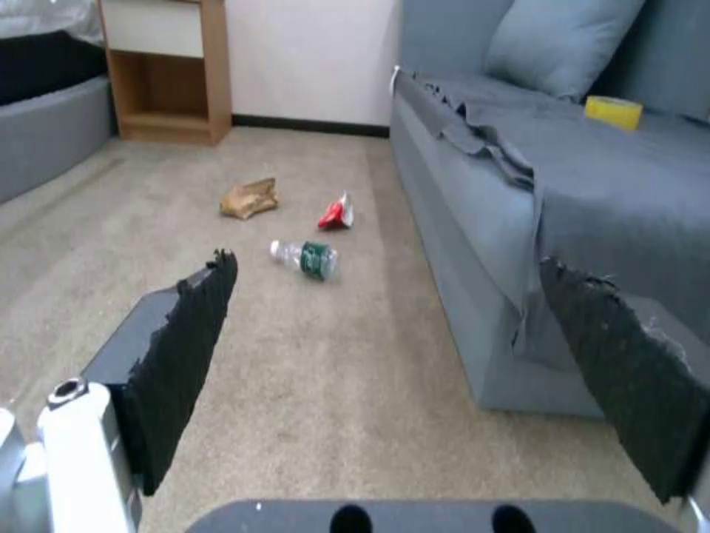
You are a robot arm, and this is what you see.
please estimate depth for point (561, 107)
[1] 1.764 m
[2] 0.956 m
[2] 0.956 m
please estimate depth for the green label @ (308, 258)
[1] 2.940 m
[2] 0.857 m
[3] 1.293 m
[4] 1.950 m
[2] 0.857 m
please estimate depth for point (255, 307)
[1] 1.106 m
[2] 0.559 m
[3] 1.555 m
[4] 0.786 m
[4] 0.786 m
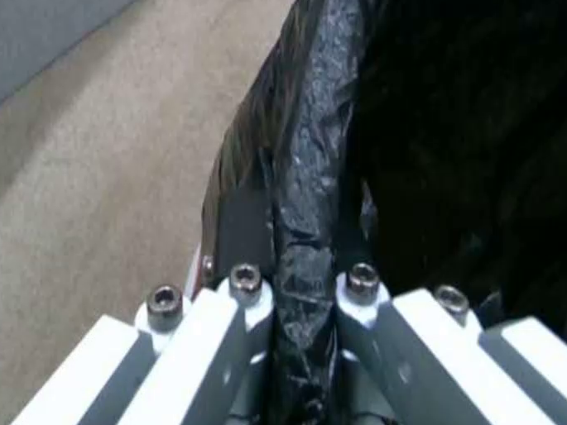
please estimate depth for point (483, 30)
[1] 0.294 m
[2] 0.189 m
[2] 0.189 m
please estimate depth for point (146, 115)
[1] 0.542 m
[2] 0.260 m
[1] 0.542 m
please estimate depth for point (96, 392)
[1] 0.065 m
[2] 0.099 m
[1] 0.065 m
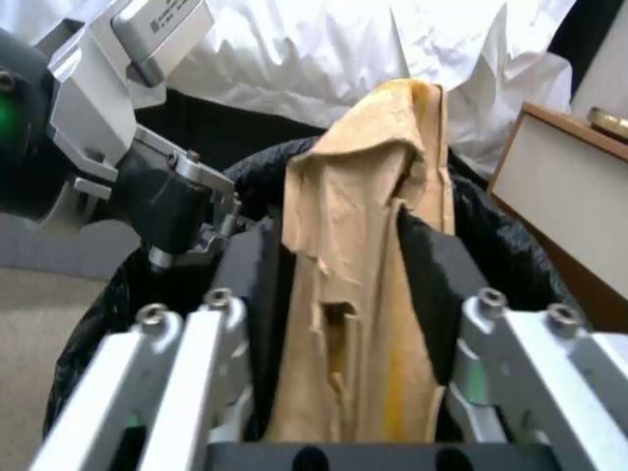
please estimate depth for point (552, 89)
[1] 1.333 m
[2] 0.545 m
[3] 0.853 m
[3] 0.853 m
please estimate depth for point (42, 328)
[1] 0.783 m
[2] 0.364 m
[3] 0.534 m
[4] 0.248 m
[3] 0.534 m
please estimate depth for point (518, 32)
[1] 3.287 m
[2] 1.561 m
[3] 0.741 m
[4] 6.923 m
[3] 0.741 m
